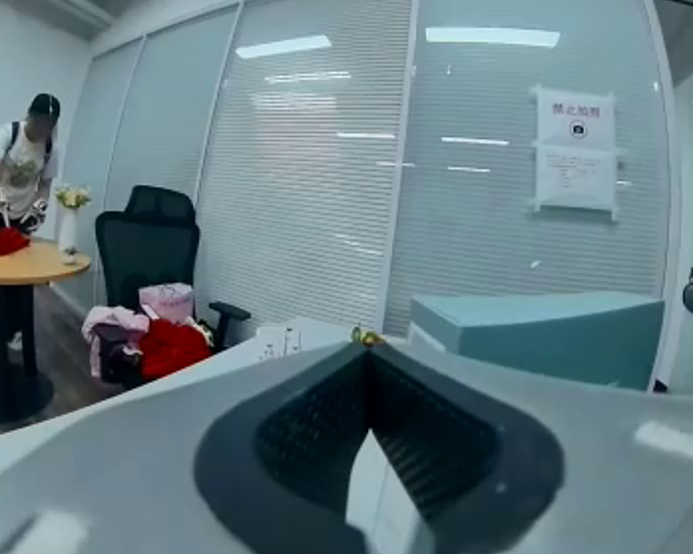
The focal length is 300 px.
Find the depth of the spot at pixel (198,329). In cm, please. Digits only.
119.1

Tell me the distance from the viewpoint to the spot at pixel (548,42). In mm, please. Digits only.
796

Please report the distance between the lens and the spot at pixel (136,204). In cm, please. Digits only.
112.6

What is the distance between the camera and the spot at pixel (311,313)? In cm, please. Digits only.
131.1

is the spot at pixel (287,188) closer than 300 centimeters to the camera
Yes

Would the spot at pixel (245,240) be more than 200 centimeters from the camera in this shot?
No

